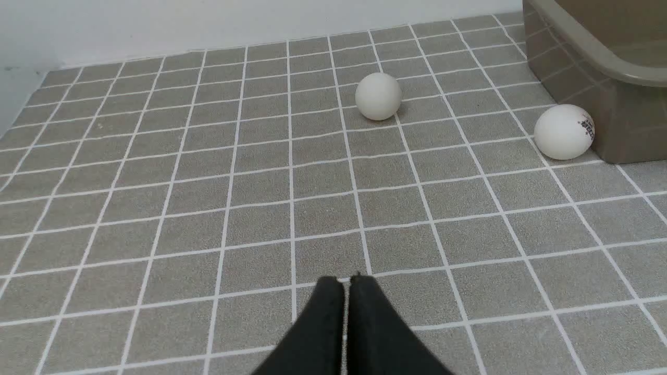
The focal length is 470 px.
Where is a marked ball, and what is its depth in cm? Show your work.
Pixel: (565, 130)
Edge pixels: (564, 104), (564, 160)
Size in pixels = 160 - 104 = 56 px
Physical size ~ 4.0 cm
Depth = focal length * physical size / size in pixels = 470 * 4.0 / 56 = 33.6 cm
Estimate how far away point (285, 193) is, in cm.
34.3
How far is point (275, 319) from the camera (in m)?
0.266
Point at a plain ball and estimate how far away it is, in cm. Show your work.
Pixel: (378, 96)
Edge pixels: (354, 96), (402, 96)
Size in pixels = 402 - 354 = 48 px
Physical size ~ 4.0 cm
Depth = focal length * physical size / size in pixels = 470 * 4.0 / 48 = 39.2 cm
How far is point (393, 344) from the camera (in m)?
0.083
